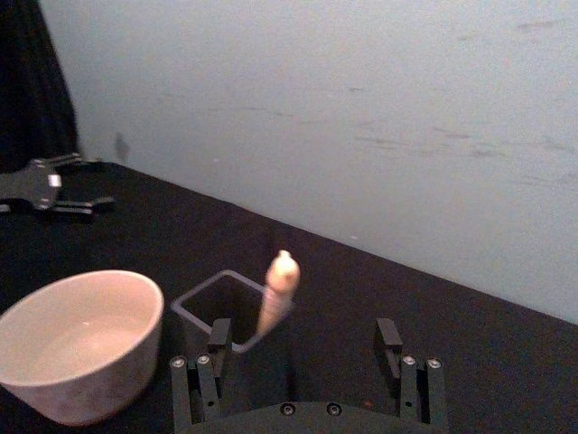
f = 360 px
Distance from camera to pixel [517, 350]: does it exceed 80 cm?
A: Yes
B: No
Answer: B
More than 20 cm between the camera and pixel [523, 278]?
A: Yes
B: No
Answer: A
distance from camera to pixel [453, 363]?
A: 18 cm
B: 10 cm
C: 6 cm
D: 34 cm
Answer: D
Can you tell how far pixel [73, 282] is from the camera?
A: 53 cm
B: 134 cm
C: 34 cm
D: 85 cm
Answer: C
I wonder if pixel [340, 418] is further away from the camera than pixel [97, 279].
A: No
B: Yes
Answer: A
